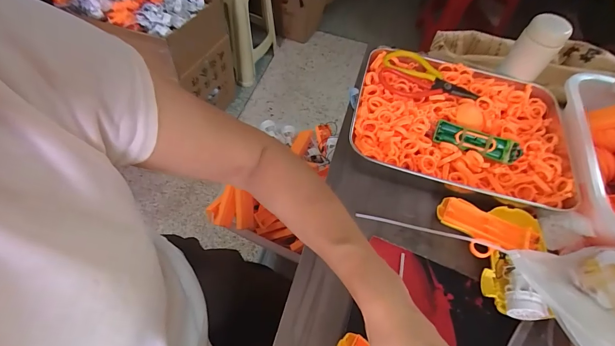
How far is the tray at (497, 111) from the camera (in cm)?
48.7
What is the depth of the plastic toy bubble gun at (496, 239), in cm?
39.1
